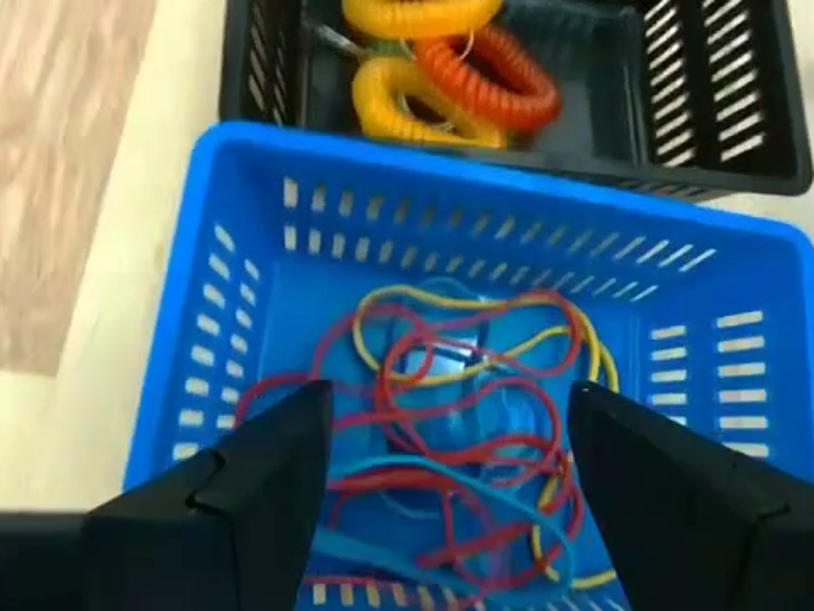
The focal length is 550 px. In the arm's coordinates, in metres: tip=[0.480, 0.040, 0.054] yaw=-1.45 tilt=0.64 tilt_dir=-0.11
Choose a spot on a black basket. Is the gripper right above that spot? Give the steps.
Black basket: at (679, 126)
Where the gripper would land: (403, 418)
Gap right in the picture ~ 0.094 m
Gap up in the picture ~ 0.100 m
Picture right, in the arm's axes = (cos(yaw), sin(yaw)) = (cos(-1.45), sin(-1.45)) = (0.121, -0.993)
Picture up, in the arm's axes = (-sin(yaw), cos(yaw)) = (0.993, 0.121)
Move = gap right * picture right + gap up * picture up = 0.094 * (0.121, -0.993) + 0.100 * (0.993, 0.121) = (0.111, -0.081) m
Goal = tip + move = (0.480, 0.040) + (0.111, -0.081) = (0.591, -0.041) m
Length of the move = sqrt(0.111**2 + (-0.081)**2) = 0.137 m
Lined up (within 0.02 m)? 0.137 >= 0.02, so no
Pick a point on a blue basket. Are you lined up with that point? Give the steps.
Blue basket: at (324, 218)
Where the gripper would land: (403, 418)
Gap right in the picture ~ -0.026 m
Gap up in the picture ~ 0.051 m
Picture right, in the arm's axes = (cos(yaw), sin(yaw)) = (cos(-1.45), sin(-1.45)) = (0.121, -0.993)
Picture up, in the arm's axes = (-sin(yaw), cos(yaw)) = (0.993, 0.121)
Move = gap right * picture right + gap up * picture up = -0.026 * (0.121, -0.993) + 0.051 * (0.993, 0.121) = (0.047, 0.032) m
Goal = tip + move = (0.480, 0.040) + (0.047, 0.032) = (0.527, 0.072) m
Length of the move = sqrt(0.047**2 + 0.032**2) = 0.057 m
Lined up (within 0.02 m)? 0.057 >= 0.02, so no
